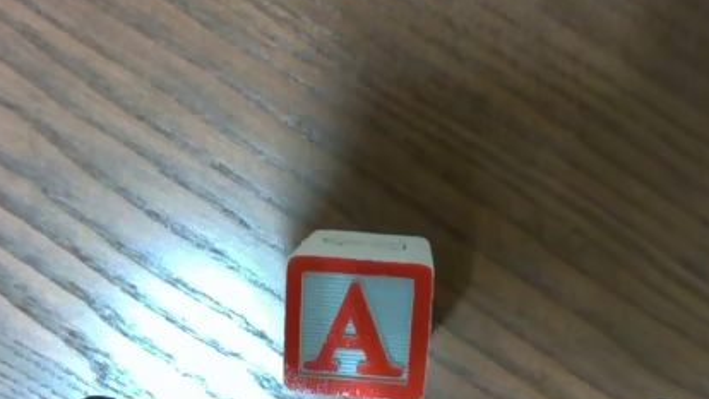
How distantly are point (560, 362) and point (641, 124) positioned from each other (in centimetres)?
6.3

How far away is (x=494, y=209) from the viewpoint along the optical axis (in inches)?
5.42

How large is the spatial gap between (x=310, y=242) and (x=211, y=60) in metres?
0.05

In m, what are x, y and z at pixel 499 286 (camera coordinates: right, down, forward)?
(0.037, 0.022, 0.140)

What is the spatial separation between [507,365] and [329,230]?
58 millimetres

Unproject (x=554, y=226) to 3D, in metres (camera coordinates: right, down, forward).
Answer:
(0.050, 0.007, 0.137)

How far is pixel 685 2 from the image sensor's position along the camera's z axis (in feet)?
0.42

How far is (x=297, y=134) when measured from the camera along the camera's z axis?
0.459 ft

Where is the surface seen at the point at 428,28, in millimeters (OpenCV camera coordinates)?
(18, -41, 135)

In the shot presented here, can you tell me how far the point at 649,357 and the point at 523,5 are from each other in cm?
9.4

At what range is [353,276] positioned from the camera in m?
0.11

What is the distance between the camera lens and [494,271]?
0.14 meters

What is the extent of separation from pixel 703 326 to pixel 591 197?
4.5cm

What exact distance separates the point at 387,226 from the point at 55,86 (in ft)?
0.30

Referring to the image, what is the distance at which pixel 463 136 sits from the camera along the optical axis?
13.7 centimetres

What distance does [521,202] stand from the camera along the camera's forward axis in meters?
0.14

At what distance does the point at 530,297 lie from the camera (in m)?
0.14

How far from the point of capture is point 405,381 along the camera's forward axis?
112mm
